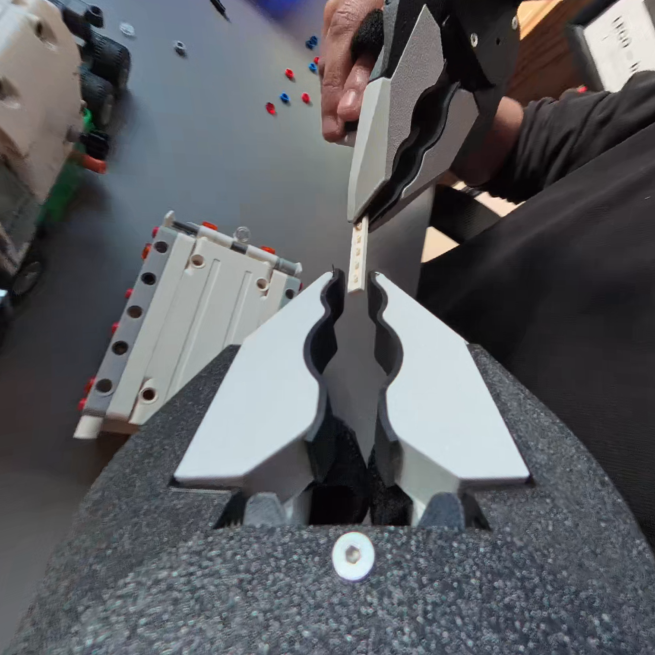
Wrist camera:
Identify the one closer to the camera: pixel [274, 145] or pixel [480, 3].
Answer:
Pixel [480, 3]
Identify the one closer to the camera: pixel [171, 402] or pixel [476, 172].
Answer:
Pixel [171, 402]
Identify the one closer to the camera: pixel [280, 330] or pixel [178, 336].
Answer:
Pixel [280, 330]
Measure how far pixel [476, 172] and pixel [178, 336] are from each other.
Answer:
413 mm
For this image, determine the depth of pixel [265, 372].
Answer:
89 mm
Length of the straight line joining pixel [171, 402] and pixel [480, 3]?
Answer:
229 mm
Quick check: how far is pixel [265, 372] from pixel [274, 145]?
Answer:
266 mm
